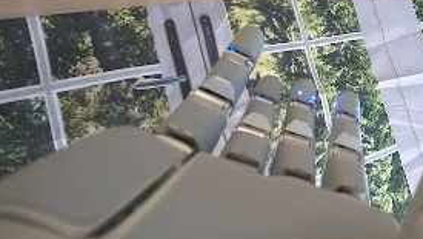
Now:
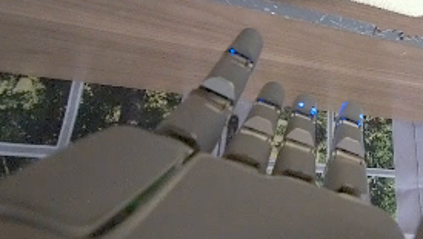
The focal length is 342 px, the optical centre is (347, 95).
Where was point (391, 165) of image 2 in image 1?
[358, 28]
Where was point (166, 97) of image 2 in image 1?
[131, 13]
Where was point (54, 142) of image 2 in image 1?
[37, 81]
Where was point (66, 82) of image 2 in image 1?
[20, 20]
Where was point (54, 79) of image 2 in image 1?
[5, 20]
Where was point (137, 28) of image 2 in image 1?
out of view
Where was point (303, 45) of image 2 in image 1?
out of view
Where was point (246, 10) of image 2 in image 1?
out of view
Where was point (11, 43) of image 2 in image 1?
out of view
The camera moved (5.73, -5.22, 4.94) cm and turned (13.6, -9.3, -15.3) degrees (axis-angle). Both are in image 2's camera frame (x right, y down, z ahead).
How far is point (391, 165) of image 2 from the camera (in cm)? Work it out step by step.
In image 1: (358, 28)
Lens distortion: small, but non-square pixels can throw off triangulation
Depth ≈ 58.1 cm
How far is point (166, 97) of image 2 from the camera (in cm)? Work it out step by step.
In image 1: (131, 13)
Lens distortion: small, but non-square pixels can throw off triangulation
Depth ≈ 46.6 cm
